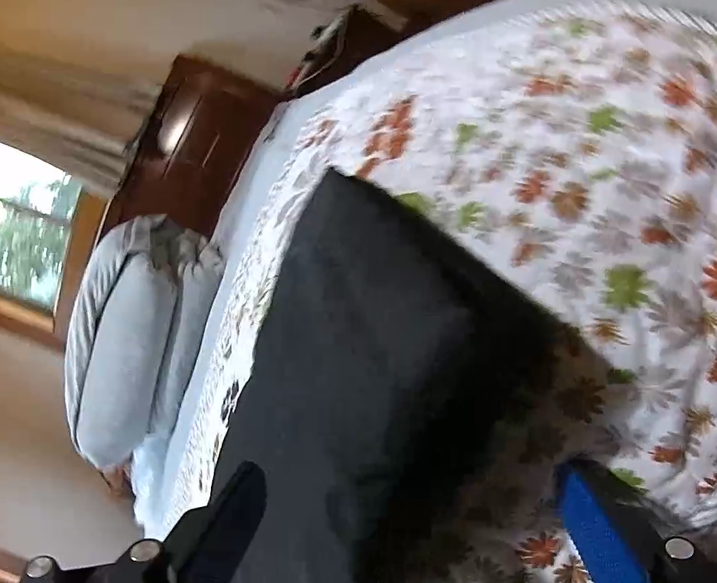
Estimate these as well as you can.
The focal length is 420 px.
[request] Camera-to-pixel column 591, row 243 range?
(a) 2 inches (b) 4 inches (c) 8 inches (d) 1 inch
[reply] (b) 4 inches
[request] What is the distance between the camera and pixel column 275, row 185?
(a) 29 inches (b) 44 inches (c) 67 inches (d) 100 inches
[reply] (a) 29 inches
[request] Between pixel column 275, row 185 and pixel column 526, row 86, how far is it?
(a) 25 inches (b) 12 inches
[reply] (a) 25 inches
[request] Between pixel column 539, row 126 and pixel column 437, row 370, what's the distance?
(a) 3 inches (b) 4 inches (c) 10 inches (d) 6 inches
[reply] (b) 4 inches
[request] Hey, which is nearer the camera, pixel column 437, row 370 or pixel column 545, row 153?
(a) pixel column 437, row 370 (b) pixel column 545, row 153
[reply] (a) pixel column 437, row 370
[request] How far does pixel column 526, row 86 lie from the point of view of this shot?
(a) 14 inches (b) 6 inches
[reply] (b) 6 inches
